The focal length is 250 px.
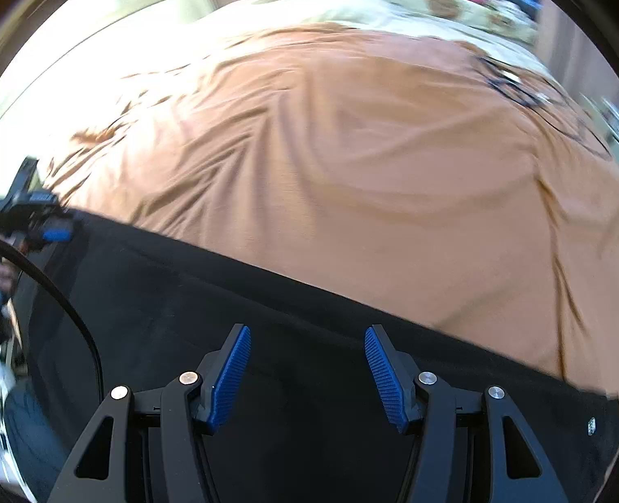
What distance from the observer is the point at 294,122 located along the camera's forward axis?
303 millimetres

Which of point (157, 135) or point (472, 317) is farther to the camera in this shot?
point (157, 135)

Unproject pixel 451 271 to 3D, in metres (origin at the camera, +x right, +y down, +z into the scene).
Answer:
(0.117, 0.015, 0.186)

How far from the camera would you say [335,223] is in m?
0.224

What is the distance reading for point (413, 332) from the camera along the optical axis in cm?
15.6

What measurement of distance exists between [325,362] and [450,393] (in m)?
0.102

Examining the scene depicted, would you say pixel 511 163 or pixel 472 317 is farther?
pixel 511 163

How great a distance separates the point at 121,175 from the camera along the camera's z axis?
0.344m

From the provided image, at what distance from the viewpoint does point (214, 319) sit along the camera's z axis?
178 mm

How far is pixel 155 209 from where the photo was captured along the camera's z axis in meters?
0.274

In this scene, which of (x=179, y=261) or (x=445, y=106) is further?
(x=445, y=106)

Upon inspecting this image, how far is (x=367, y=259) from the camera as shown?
0.205 metres

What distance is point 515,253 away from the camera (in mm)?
181

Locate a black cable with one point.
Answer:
[62, 300]

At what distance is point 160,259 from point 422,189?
0.260 m

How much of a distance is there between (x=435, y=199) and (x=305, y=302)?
158 mm

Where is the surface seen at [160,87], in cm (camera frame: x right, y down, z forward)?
(-41.1, -46.6, 50.9)

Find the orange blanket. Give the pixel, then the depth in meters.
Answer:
[372, 175], 0.241 meters

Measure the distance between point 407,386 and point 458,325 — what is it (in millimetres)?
125
